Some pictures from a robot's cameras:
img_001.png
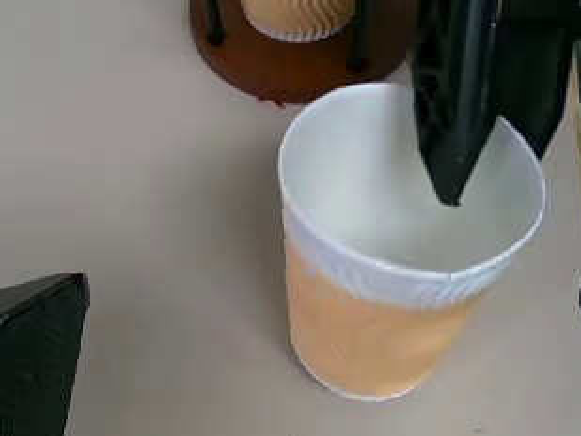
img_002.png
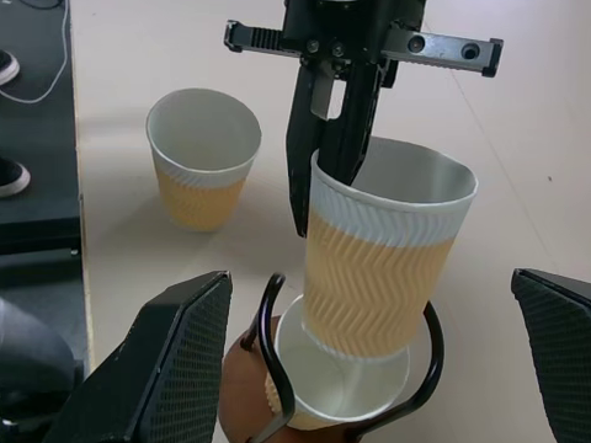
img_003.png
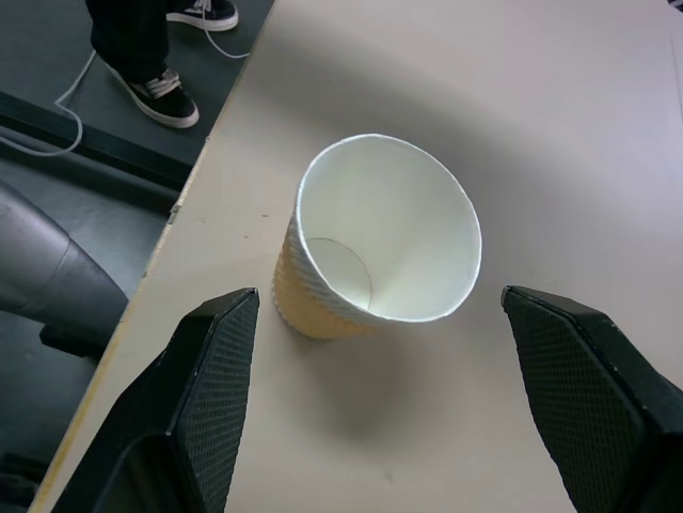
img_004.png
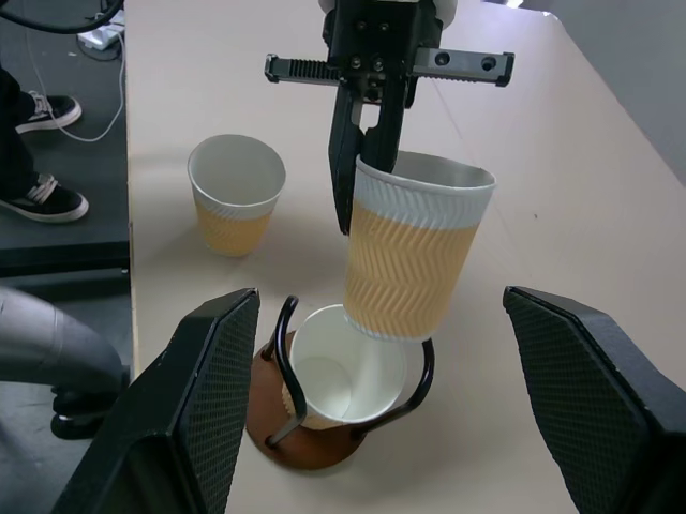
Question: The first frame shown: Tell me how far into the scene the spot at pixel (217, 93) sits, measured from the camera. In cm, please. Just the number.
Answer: 32.3

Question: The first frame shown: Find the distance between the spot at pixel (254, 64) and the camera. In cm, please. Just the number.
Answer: 32.0

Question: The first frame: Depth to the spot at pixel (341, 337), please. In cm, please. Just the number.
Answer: 21.5

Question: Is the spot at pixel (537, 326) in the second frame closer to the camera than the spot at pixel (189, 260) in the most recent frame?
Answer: Yes

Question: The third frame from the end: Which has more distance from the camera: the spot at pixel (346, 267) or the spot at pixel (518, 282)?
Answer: spot at pixel (346, 267)

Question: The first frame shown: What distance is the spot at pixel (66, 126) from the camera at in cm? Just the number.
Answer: 31.4

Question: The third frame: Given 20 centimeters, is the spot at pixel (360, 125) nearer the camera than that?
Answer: No

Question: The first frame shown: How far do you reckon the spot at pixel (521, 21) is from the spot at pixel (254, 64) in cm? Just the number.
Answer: 14.3

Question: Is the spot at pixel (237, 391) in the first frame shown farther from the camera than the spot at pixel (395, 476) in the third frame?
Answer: Yes

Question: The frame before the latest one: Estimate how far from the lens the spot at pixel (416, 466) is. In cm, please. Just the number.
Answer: 21.1

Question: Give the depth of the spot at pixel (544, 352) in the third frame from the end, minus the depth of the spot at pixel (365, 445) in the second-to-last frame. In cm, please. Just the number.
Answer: -11.7

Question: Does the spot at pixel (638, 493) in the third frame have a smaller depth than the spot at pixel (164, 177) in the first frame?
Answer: Yes

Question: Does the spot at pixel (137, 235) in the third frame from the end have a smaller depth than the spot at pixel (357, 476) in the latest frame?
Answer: No

